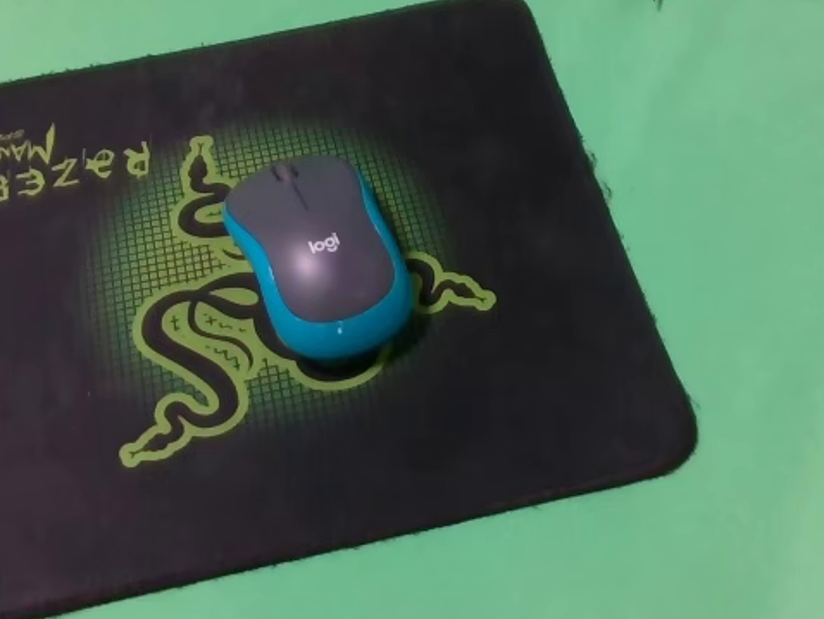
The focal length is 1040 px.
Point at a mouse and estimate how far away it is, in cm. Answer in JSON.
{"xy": [305, 223], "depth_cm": 37.2}
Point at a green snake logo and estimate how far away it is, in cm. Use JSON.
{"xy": [202, 328], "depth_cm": 39.2}
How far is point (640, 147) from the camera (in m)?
0.426
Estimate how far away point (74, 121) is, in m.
0.451
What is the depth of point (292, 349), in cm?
37.3
